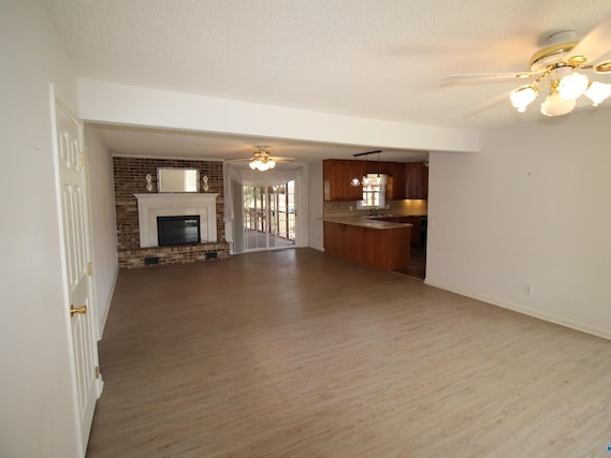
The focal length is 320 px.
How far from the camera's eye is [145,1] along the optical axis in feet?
4.69

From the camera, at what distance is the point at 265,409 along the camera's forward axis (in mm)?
2349

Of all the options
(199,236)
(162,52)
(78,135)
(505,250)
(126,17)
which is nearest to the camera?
(126,17)

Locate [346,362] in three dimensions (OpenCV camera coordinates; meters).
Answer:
(0.38, 1.24, 2.98)

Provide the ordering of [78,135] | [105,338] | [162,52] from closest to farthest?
[162,52] < [78,135] < [105,338]

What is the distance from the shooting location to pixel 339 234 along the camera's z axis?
7679mm

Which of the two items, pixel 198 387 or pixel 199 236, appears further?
pixel 199 236

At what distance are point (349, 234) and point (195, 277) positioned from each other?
3.43m

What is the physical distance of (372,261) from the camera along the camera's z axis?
22.0ft

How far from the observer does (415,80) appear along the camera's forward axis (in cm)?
243

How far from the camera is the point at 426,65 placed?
214 centimetres

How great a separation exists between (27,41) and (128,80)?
1234 mm

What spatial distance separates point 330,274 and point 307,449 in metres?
4.28

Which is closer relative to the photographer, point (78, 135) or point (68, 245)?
point (68, 245)

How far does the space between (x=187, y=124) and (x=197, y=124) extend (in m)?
0.08

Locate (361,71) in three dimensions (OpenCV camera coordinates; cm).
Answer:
(39, -110, 223)

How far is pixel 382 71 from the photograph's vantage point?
223 cm

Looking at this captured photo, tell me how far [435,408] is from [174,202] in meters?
6.61

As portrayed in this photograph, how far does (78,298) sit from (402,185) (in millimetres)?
7933

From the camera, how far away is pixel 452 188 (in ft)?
16.4

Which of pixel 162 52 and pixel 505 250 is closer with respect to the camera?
pixel 162 52

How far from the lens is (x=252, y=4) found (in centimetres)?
144

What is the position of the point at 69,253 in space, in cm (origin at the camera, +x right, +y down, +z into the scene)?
(-131, 14, 178)
